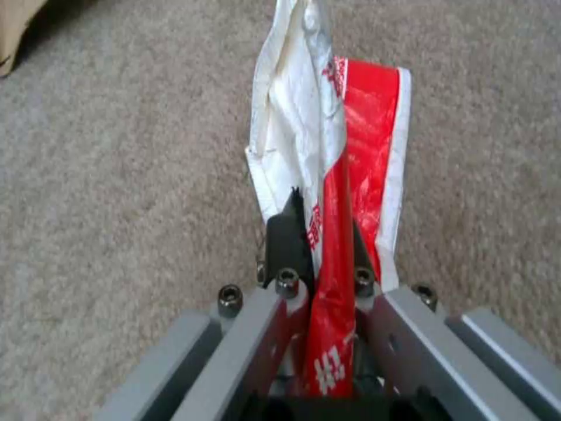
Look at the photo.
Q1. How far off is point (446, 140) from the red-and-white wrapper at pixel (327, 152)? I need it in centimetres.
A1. 8.5cm

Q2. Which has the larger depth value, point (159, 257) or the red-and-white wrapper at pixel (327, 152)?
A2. point (159, 257)

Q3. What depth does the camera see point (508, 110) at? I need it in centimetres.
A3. 14.9cm

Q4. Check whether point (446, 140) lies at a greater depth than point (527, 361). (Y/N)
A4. Y

